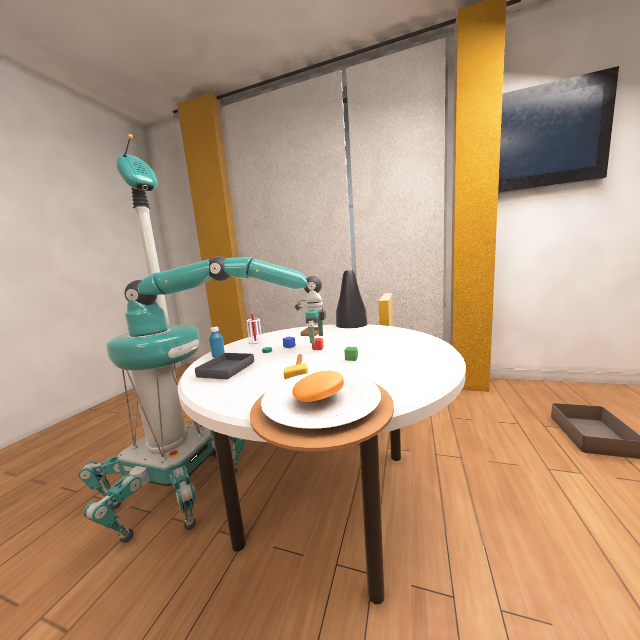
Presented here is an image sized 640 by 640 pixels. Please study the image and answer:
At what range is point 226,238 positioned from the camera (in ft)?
8.57

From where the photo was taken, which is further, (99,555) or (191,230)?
(191,230)

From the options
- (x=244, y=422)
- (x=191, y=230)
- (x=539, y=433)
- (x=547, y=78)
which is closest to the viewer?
(x=244, y=422)

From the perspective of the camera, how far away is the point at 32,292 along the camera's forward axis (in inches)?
81.79

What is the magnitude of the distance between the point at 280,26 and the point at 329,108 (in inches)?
22.30

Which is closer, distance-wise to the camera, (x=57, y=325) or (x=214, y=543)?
(x=214, y=543)

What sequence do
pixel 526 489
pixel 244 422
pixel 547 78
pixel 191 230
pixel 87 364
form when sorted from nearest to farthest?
pixel 244 422 < pixel 526 489 < pixel 547 78 < pixel 87 364 < pixel 191 230

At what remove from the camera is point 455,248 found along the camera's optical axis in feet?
6.68

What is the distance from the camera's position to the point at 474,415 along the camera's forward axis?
1.87 meters

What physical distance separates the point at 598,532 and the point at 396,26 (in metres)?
3.07

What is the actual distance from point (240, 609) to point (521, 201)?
2852mm

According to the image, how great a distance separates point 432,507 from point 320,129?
265.1cm

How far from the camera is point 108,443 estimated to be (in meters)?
1.88

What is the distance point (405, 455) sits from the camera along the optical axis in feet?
5.04

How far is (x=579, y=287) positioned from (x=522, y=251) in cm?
49.0

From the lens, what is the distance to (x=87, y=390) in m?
2.42

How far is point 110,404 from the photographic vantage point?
8.129 ft

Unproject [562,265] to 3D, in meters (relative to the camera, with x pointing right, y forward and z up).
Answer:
(1.861, 2.103, 0.418)

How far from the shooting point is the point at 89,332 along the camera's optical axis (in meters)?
2.44

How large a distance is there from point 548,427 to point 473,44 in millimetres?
2473

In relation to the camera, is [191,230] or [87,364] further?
[191,230]

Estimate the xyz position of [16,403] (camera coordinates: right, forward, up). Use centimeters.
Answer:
(-219.9, 198.6, -60.5)

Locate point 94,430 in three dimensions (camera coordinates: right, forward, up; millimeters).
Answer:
(-1693, 2058, -830)
